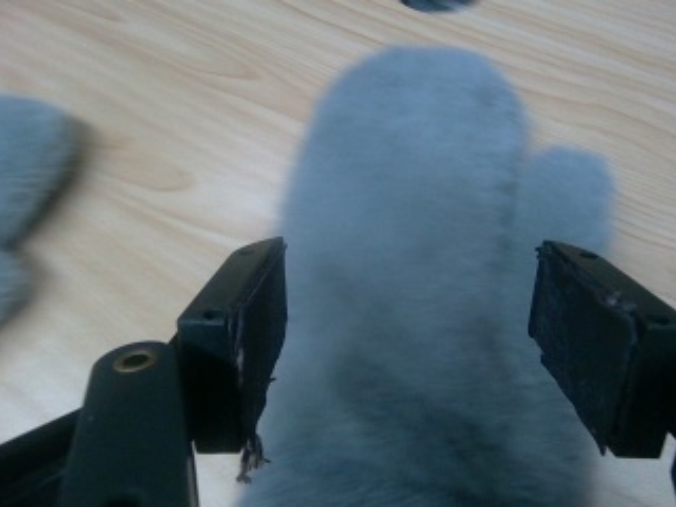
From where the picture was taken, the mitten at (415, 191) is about eighteen centimetres away.
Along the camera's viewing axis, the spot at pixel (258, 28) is twenty-four centimetres out.
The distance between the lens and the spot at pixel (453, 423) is fourteen centimetres.
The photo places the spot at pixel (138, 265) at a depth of eighteen centimetres.
